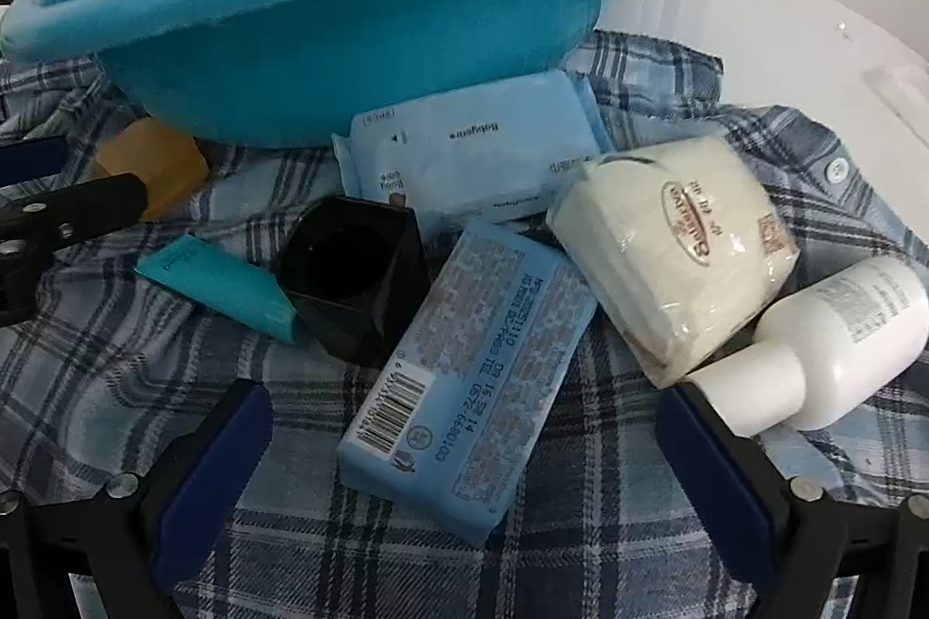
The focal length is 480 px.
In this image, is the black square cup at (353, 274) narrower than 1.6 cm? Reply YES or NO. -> NO
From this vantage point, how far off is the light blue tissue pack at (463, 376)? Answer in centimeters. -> Maybe 11.1 cm.
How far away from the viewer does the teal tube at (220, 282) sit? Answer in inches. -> The depth is 5.5 in.
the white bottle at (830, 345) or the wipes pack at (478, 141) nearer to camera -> The white bottle is nearer the lens.
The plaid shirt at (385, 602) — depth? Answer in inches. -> Roughly 3.7 in from the viewpoint.
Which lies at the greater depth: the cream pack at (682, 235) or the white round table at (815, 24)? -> The white round table is further.
